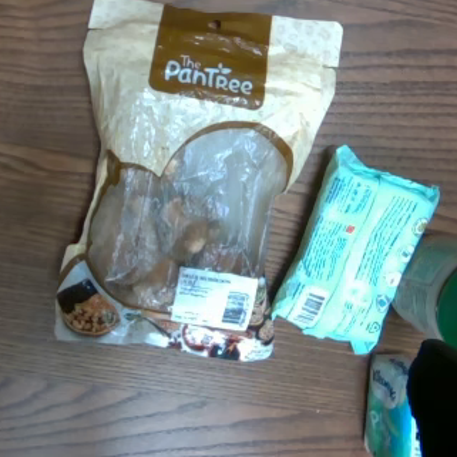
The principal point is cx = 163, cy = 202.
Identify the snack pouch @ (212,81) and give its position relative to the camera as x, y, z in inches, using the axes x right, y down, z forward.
1.2, -2.8, 10.8
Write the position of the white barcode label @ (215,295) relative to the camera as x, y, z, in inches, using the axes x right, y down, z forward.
1.3, 2.3, 11.2
